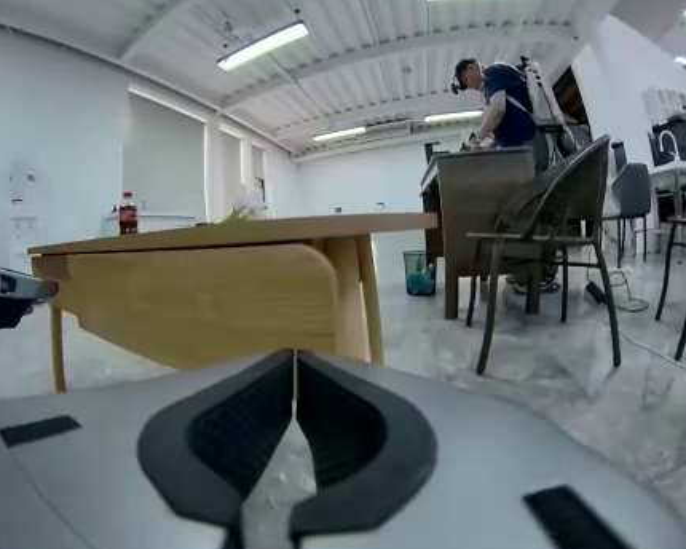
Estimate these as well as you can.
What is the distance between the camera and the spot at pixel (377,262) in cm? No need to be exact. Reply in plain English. Approximately 231 centimetres.
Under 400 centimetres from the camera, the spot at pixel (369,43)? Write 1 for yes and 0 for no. 1
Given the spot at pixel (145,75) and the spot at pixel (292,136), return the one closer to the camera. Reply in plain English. Looks like the spot at pixel (145,75).
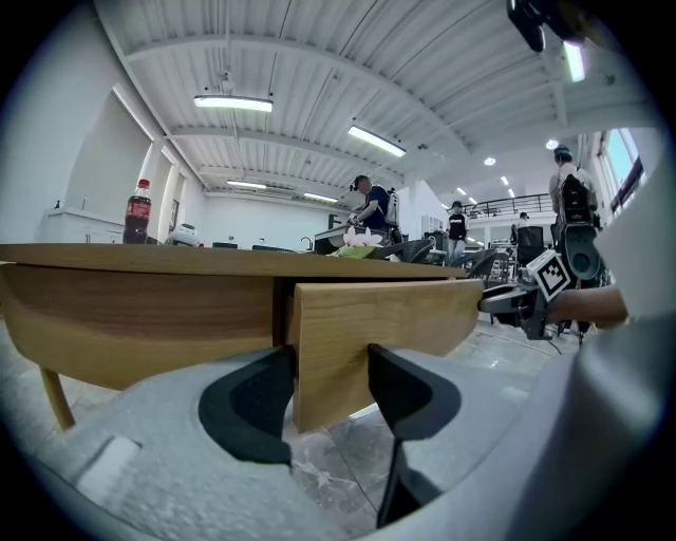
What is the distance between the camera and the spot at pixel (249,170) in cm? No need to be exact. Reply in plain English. Approximately 392 centimetres.
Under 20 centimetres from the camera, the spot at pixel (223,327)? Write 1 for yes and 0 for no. 1
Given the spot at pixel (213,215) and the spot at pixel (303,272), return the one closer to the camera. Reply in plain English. Looks like the spot at pixel (303,272).
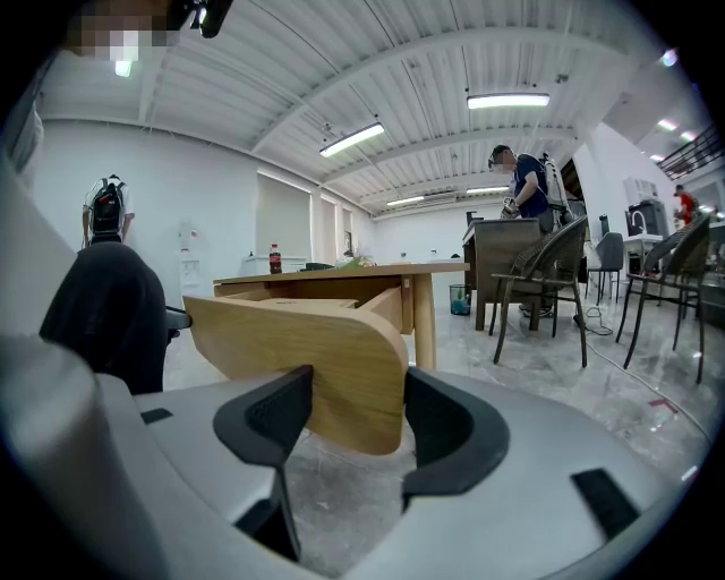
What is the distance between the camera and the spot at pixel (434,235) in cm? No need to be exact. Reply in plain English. Approximately 517 centimetres.
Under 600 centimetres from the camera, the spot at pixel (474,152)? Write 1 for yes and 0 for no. 1
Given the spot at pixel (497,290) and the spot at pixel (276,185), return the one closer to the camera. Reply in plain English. Looks like the spot at pixel (497,290).
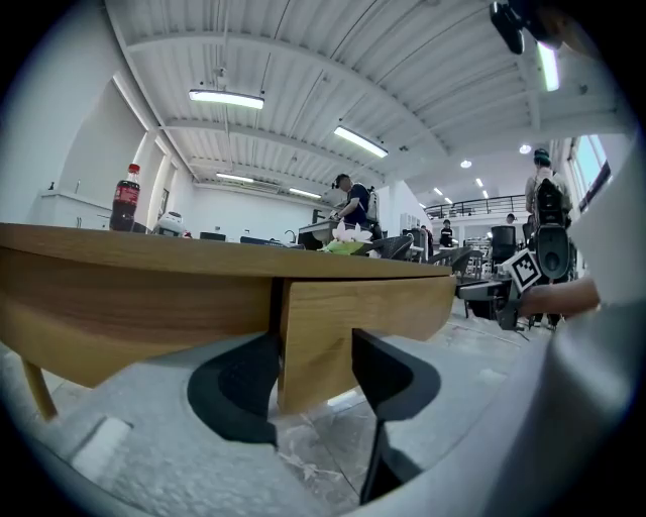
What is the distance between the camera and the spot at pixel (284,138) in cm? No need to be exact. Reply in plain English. Approximately 277 centimetres.
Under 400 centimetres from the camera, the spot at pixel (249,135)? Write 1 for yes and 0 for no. 1
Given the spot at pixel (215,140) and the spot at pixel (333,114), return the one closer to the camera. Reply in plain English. Looks like the spot at pixel (333,114).
